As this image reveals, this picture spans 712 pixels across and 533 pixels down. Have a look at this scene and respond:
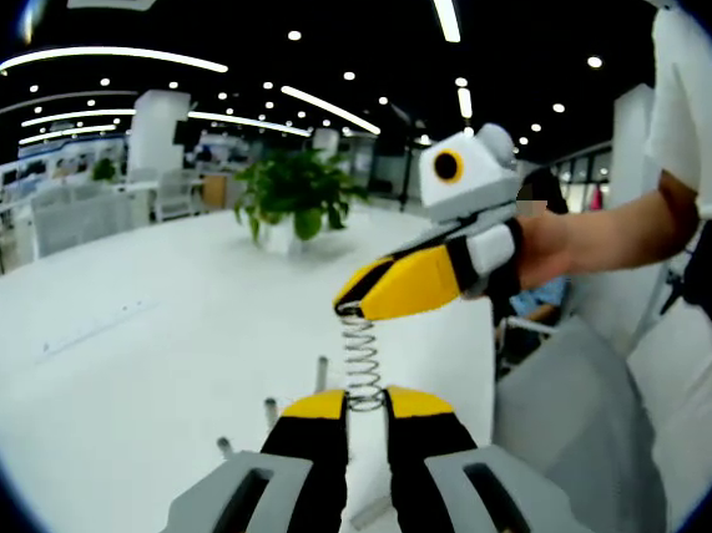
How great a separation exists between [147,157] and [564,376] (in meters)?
5.755

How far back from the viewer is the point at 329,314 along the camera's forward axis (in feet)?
1.542

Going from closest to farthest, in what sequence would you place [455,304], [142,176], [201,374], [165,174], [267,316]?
[201,374], [267,316], [455,304], [165,174], [142,176]

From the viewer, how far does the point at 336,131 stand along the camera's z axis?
17.012 feet

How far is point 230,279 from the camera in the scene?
1.758ft

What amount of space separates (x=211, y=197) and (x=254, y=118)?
2.531 meters

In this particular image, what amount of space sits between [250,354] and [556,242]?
0.385 metres

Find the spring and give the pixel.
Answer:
(359, 358)

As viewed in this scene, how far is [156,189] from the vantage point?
226.0cm

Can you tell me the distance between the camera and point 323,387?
11.36 inches

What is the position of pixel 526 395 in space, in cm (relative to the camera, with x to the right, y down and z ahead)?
(21.7, 16.5, 25.7)

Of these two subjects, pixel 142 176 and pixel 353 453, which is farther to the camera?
pixel 142 176

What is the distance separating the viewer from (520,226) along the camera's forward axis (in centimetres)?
15.2

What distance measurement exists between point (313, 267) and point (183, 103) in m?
5.626

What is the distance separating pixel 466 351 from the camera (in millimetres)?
407

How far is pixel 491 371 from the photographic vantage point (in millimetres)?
358

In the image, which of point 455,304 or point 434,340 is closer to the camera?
point 434,340

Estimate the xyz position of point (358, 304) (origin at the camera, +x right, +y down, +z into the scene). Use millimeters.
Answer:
(1, 17, 115)
